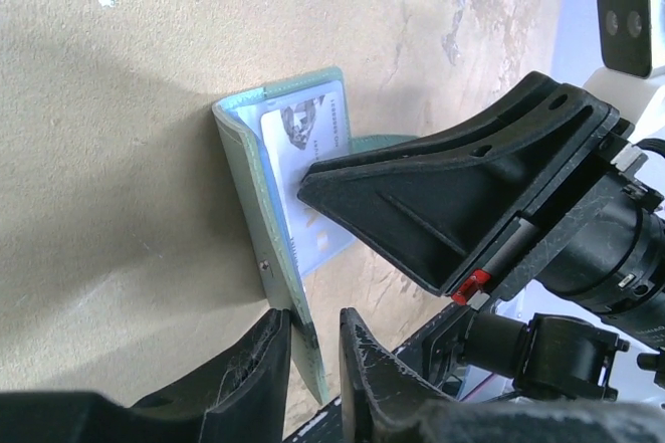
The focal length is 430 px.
How far does the hand have to reach forward to get level with the card holder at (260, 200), in cm? A rough figure will do. 3 centimetres
What's the lateral misalignment of the card holder relative to the jaws, in cm? A rough figure will do. Left 2 centimetres
